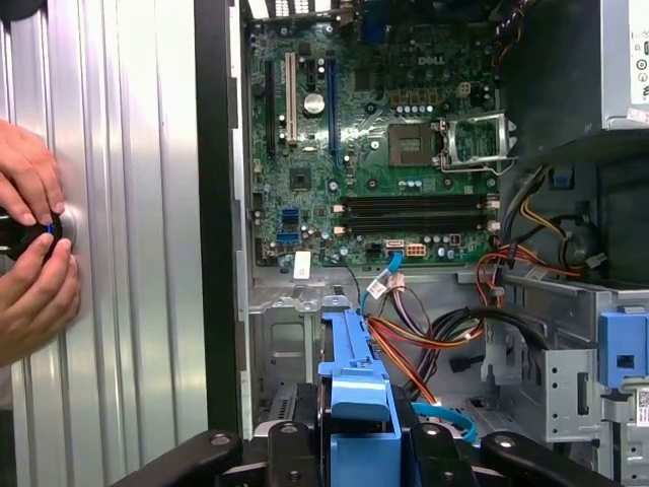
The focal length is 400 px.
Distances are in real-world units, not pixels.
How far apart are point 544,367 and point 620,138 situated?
0.560 ft

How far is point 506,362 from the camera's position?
0.360 m

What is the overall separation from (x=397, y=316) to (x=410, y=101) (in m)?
0.213

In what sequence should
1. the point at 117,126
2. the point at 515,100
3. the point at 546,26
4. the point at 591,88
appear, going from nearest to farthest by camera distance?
the point at 591,88
the point at 546,26
the point at 515,100
the point at 117,126

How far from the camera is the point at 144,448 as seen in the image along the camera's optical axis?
42.6 cm

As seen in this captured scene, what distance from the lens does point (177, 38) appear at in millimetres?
414

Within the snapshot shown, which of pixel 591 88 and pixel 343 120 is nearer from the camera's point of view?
pixel 591 88

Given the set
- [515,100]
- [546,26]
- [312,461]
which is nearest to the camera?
[312,461]

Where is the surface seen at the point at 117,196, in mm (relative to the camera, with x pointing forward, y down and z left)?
(419, -55, 218)

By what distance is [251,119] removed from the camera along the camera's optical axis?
396mm

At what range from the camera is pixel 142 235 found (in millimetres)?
420

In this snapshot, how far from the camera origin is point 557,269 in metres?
0.358

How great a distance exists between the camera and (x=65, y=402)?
0.424 meters

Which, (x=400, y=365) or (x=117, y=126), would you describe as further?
(x=117, y=126)

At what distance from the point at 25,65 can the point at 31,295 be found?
0.241 m

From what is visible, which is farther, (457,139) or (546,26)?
(457,139)

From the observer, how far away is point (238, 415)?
24.9 centimetres

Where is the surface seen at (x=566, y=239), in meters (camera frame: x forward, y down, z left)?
(0.352, -0.008, -0.214)

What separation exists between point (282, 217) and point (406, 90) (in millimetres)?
175

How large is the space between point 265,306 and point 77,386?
0.295 meters

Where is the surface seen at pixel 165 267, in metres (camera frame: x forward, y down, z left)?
(0.421, 0.019, 0.167)

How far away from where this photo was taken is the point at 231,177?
245 mm

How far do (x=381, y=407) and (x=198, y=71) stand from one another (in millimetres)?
220
